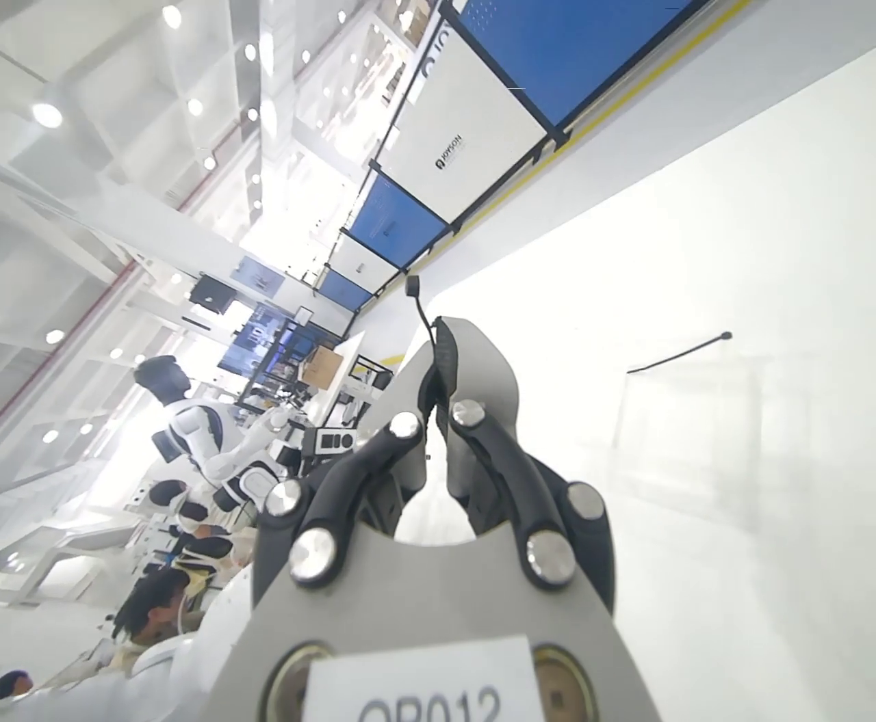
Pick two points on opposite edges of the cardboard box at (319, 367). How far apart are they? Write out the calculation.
Actual size ≈ 22.7 cm
Opposite edges: (310, 384), (329, 349)
Size in pixels = √((329 − 310)² + (384 − 349)²) = 40 px
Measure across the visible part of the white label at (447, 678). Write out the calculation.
Actual size ≈ 3.3 cm
Opposite edges: (308, 678), (535, 678)
Size in pixels = 535 − 308 = 227 px
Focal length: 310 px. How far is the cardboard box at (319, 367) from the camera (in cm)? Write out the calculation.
Distance from the camera = focal length × actual size ÷ size in pixels = 310 × 22.7 ÷ 40 = 175.9 cm
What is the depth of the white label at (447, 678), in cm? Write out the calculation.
Distance from the camera = focal length × actual size ÷ size in pixels = 310 × 3.3 ÷ 227 = 4.5 cm
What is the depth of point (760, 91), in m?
1.079
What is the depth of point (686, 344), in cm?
26.6
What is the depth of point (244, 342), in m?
4.119
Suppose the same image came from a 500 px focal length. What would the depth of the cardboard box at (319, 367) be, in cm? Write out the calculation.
Distance from the camera = focal length × actual size ÷ size in pixels = 500 × 22.7 ÷ 40 = 283.8 cm
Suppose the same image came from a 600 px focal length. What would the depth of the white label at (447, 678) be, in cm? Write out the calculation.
Distance from the camera = focal length × actual size ÷ size in pixels = 600 × 3.3 ÷ 227 = 8.7 cm
